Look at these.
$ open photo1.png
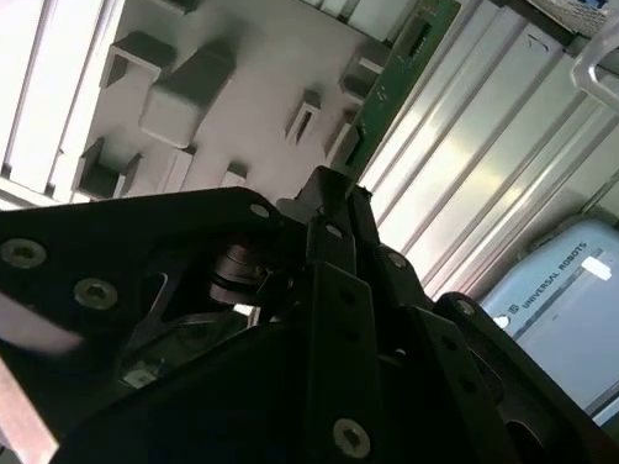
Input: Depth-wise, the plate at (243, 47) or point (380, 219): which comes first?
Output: The plate at (243, 47).
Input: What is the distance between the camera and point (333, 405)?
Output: Roughly 2.6 inches.
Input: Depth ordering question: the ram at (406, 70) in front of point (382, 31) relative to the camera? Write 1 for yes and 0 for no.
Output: 1
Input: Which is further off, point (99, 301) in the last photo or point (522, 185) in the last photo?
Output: Point (522, 185) in the last photo.
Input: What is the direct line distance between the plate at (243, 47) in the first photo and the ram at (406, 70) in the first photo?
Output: Roughly 9.6 inches.
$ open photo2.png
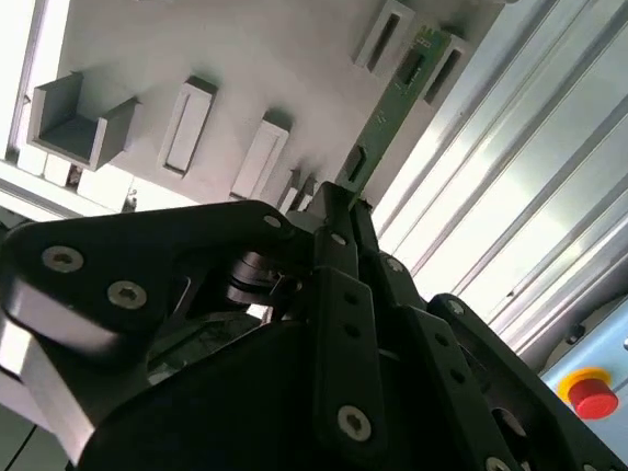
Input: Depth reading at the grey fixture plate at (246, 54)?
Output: Roughly 9.3 inches.
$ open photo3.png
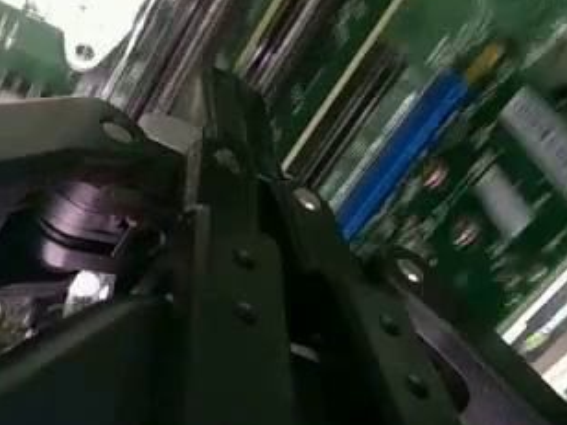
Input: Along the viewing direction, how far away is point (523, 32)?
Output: Roughly 7.4 inches.
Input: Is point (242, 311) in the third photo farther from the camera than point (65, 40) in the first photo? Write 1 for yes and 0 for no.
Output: 0
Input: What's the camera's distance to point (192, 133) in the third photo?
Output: Roughly 5.3 inches.
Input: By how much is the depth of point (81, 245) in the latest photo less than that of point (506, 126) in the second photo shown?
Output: 6.1 inches.
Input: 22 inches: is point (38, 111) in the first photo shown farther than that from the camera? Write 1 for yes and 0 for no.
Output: 0
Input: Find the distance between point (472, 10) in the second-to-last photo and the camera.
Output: Roughly 8.8 inches.
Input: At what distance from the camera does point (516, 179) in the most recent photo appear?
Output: Roughly 6.2 inches.
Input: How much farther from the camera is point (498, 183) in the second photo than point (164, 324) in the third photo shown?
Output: 7.8 inches.
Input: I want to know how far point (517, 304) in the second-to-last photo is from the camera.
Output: Roughly 13.1 inches.
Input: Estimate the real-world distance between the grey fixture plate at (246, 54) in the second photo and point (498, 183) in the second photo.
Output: Roughly 6.9 inches.
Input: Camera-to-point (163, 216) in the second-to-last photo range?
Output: Roughly 3.7 inches.
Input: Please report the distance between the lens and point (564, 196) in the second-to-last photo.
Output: Roughly 11.2 inches.
